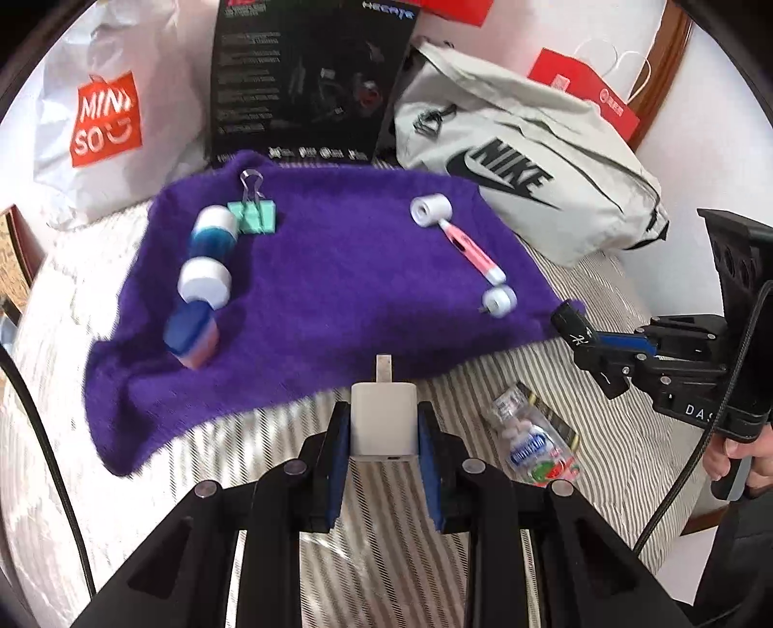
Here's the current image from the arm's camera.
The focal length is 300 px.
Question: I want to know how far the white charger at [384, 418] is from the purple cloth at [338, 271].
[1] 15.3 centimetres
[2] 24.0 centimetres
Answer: 1

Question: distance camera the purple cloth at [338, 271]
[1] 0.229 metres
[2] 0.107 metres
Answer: 1

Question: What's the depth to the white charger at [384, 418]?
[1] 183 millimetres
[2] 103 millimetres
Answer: 2

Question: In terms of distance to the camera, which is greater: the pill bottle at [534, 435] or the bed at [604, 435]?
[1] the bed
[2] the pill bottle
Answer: 1

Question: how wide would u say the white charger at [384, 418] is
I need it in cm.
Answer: 2.5 centimetres.

